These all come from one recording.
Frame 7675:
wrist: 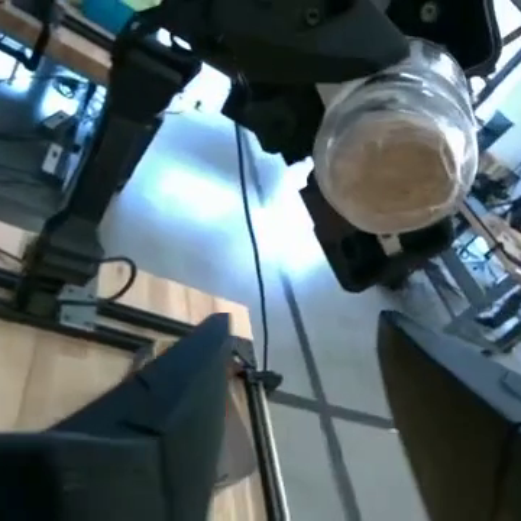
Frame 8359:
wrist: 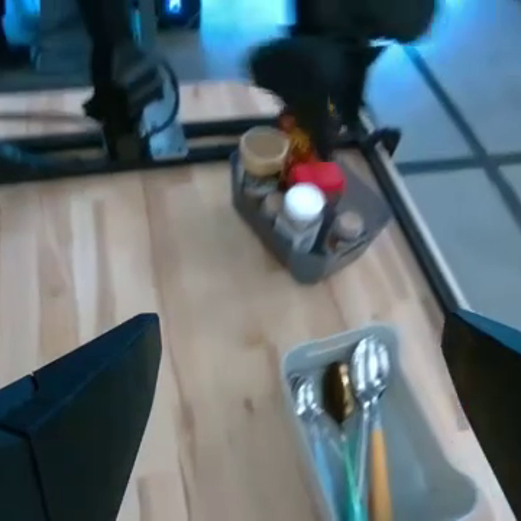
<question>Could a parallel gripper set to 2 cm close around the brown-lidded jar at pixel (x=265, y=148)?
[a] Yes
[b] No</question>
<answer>b</answer>
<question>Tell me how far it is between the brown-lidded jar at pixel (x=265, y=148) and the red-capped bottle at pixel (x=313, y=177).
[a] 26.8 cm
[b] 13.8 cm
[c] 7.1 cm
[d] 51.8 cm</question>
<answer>c</answer>
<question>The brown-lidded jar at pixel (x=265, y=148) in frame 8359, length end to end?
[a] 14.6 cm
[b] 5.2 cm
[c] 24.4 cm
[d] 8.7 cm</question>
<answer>d</answer>
